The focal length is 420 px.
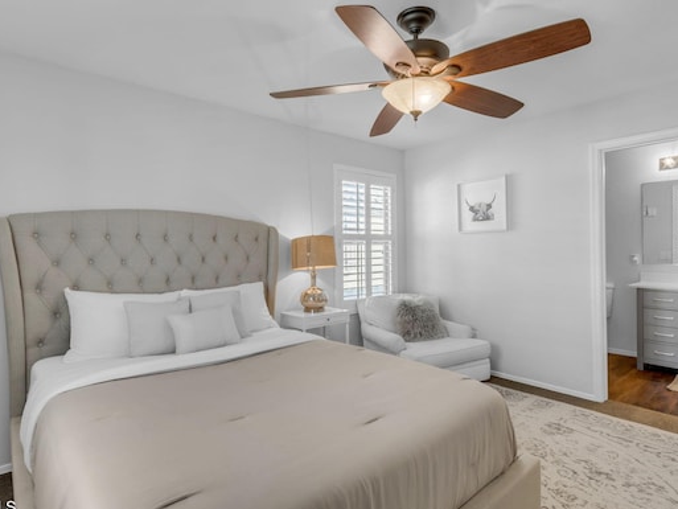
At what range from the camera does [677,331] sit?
409 centimetres

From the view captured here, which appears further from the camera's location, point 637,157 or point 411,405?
point 637,157

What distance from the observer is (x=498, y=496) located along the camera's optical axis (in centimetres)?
161

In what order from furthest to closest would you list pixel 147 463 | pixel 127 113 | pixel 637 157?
pixel 637 157
pixel 127 113
pixel 147 463

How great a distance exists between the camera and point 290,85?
116 inches

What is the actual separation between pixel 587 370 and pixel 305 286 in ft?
8.25

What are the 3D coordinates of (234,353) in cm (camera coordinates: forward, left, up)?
(239, 59, -56)

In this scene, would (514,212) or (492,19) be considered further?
(514,212)

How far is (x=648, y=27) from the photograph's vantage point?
224 centimetres

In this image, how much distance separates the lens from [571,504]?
212 centimetres

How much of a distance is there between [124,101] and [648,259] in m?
5.31

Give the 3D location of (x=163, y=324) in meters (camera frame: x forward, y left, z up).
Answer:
(2.45, 1.01, -0.40)

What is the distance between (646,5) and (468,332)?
112 inches

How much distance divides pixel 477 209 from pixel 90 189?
11.0 ft

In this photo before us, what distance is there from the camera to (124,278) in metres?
2.82

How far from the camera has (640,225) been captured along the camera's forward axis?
4697 millimetres

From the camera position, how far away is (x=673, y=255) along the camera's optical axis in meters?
4.47

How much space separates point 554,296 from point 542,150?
131 centimetres

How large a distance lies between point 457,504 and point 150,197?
8.77 ft

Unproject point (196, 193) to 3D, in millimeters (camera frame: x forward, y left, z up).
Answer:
(3260, 1096, 469)

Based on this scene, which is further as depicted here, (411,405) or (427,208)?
(427,208)

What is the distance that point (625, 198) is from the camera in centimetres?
480

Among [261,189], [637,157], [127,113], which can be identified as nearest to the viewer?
[127,113]
